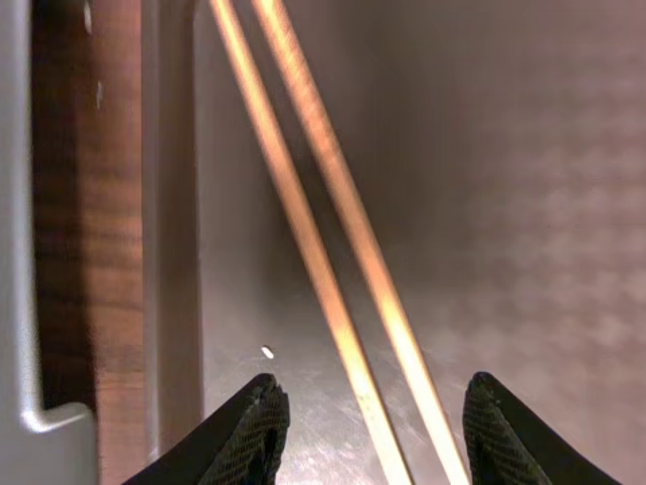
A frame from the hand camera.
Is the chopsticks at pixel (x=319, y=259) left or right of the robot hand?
left
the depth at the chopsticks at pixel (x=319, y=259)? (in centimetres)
16.5 cm
